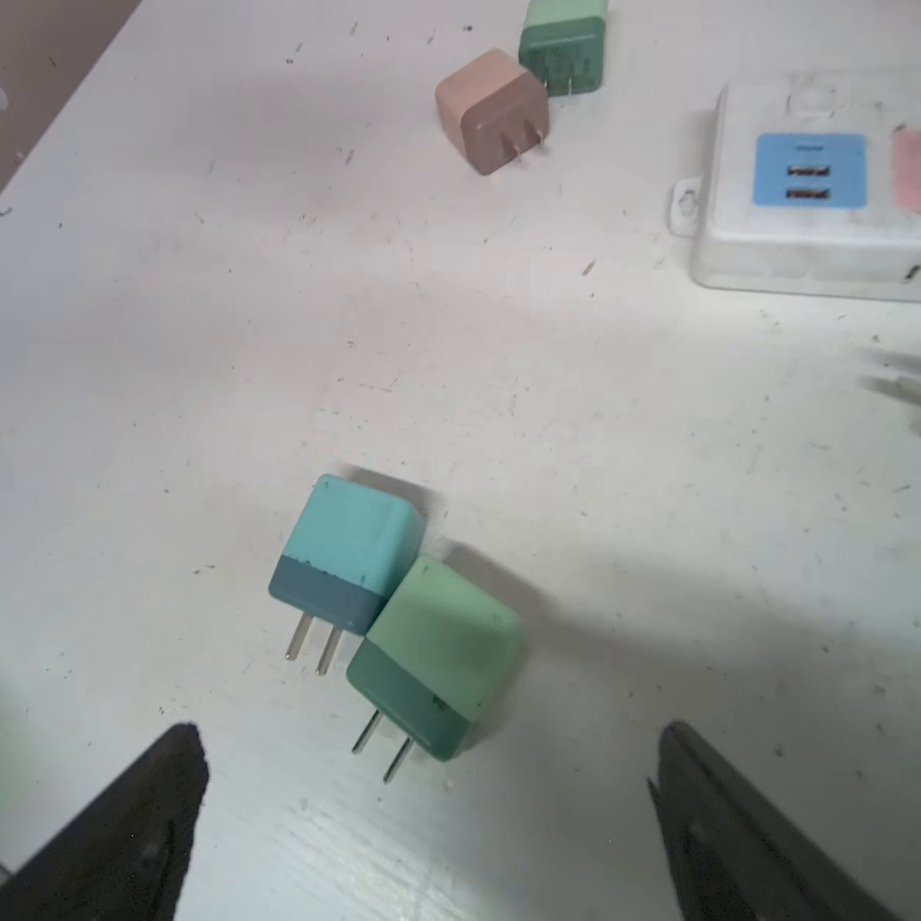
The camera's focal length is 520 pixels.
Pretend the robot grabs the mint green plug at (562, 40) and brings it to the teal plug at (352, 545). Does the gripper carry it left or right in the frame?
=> Left
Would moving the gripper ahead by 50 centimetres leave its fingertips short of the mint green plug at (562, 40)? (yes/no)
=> No
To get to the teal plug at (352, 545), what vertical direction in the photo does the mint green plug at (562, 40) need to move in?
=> Down
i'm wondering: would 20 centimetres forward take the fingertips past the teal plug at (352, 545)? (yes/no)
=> Yes
